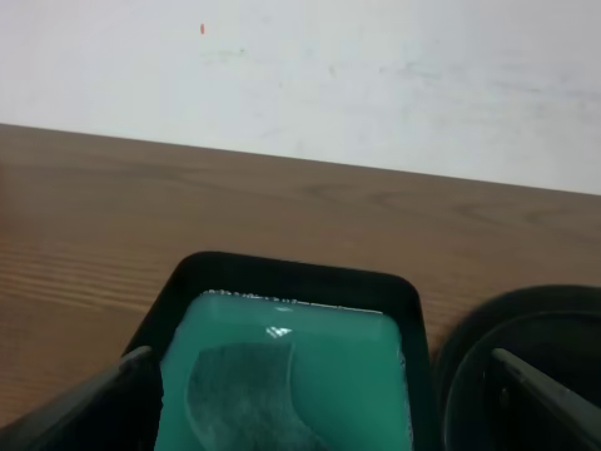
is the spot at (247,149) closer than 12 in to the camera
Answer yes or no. no
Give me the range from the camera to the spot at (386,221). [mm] about 482 mm
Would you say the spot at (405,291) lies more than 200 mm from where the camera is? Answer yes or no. yes
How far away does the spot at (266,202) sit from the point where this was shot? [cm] about 49.9 cm
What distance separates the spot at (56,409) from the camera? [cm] about 6.7 cm
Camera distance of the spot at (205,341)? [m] about 0.303 m
